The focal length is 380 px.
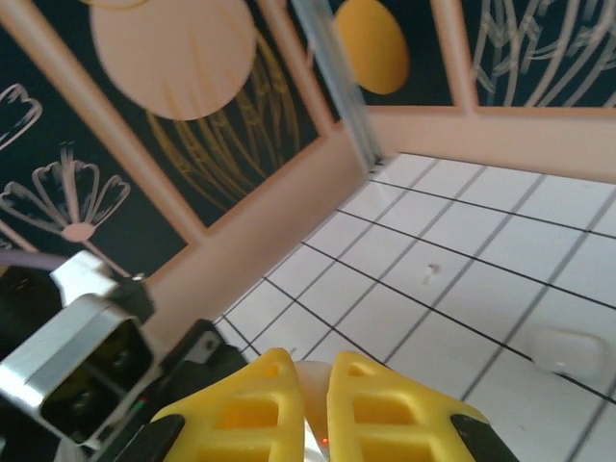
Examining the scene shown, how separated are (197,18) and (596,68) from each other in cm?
56.5

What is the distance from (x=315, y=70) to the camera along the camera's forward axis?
75.3cm

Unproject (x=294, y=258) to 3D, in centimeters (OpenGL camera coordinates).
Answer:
(-2.6, -4.4, -71.2)

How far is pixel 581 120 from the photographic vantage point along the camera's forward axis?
1.664 ft

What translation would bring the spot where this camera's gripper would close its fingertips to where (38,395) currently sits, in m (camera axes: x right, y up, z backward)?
(-0.087, -0.016, -0.025)

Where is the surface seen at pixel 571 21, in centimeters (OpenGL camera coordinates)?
(31.0, 25.1, -44.3)

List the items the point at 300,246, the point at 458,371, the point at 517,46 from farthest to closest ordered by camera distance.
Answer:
the point at 300,246
the point at 517,46
the point at 458,371

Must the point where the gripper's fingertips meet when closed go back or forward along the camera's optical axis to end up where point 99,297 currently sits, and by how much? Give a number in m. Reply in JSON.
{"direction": "forward", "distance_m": 0.053}

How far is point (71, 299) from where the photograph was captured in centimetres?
15.6

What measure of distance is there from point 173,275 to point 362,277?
340mm

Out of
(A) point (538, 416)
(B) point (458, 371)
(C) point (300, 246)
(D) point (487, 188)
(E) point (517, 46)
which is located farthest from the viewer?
(C) point (300, 246)

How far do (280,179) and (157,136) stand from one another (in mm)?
250

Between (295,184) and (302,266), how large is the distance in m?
0.195

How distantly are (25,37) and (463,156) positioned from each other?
2.283 feet

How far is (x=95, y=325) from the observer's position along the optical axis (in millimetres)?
134

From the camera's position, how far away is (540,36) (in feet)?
1.563

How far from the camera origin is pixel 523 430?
1.184 feet

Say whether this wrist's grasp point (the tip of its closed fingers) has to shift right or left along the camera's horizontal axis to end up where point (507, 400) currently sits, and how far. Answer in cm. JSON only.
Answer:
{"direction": "right", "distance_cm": 20.2}

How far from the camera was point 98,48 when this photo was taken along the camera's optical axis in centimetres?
53.6

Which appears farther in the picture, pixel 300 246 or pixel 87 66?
pixel 300 246

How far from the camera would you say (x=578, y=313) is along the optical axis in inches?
16.42

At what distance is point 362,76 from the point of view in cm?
75.4

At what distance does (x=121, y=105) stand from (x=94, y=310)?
530mm

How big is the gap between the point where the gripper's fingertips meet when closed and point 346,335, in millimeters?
454

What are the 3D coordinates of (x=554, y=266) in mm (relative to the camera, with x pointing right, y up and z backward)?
(309, -39, -471)

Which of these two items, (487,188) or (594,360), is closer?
(594,360)

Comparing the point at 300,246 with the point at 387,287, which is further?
the point at 300,246
